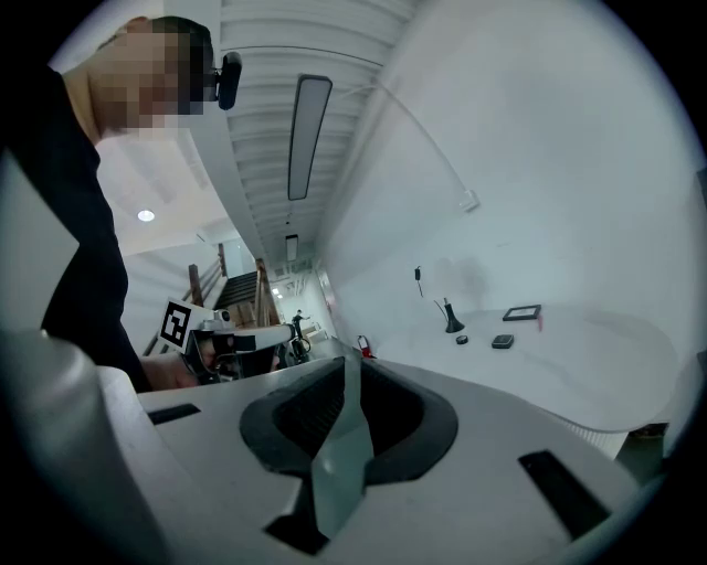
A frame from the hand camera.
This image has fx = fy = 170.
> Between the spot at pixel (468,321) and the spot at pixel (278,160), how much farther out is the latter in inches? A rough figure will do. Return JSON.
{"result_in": 26}
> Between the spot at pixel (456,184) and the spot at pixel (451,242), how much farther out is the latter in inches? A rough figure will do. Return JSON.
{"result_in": 6}
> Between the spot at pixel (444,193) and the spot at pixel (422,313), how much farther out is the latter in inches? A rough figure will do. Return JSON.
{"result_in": 19}
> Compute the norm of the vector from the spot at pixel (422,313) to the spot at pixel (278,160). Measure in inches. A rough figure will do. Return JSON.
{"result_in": 83}
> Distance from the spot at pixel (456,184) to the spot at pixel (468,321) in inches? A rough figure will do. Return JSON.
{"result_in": 30}
